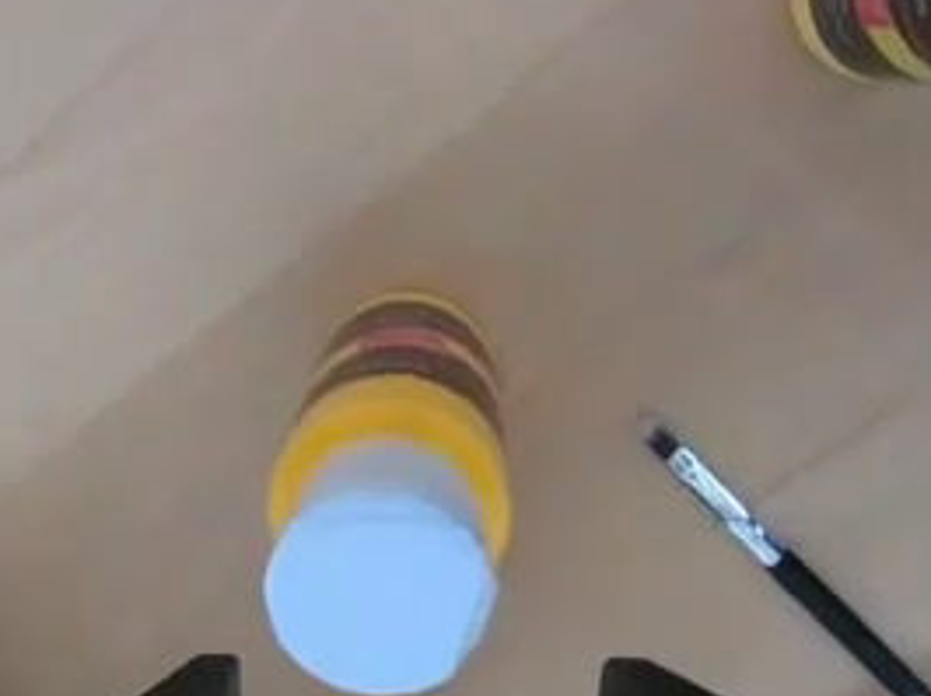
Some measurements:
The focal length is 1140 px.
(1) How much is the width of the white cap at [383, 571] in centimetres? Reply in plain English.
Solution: Looks like 2.6 cm.
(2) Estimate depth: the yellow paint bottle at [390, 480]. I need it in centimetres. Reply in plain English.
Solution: Approximately 13.4 cm.
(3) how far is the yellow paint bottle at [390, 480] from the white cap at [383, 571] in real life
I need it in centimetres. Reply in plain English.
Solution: I'd say 1.1 cm.
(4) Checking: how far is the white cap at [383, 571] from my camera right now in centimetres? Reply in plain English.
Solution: 13.2 cm from the camera.
